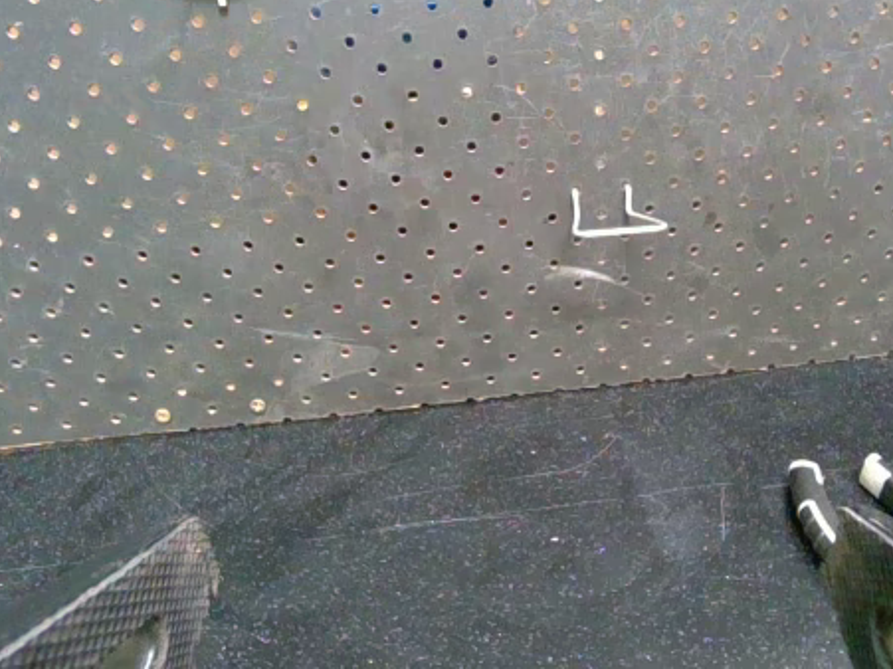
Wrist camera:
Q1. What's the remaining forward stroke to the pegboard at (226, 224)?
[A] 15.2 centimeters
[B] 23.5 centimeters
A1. [B]

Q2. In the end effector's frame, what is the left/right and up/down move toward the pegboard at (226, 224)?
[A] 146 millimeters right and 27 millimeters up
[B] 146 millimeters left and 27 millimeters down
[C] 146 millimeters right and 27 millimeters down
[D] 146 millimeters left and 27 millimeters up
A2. [B]

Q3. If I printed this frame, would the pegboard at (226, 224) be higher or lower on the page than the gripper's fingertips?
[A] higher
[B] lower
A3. [A]

